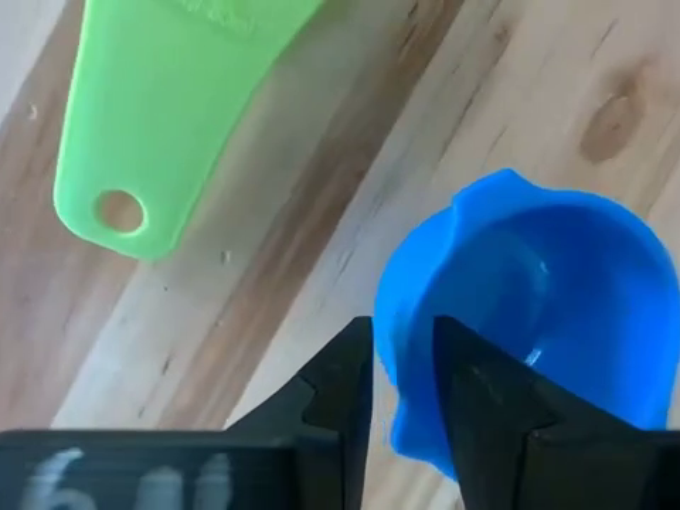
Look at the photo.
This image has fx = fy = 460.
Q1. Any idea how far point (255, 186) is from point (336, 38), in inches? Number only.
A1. 1.9

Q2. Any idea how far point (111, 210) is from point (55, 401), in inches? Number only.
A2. 2.5

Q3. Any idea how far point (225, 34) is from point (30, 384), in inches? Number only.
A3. 4.3

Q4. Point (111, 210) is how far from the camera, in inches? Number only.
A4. 4.4

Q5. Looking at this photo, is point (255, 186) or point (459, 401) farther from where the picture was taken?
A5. point (255, 186)

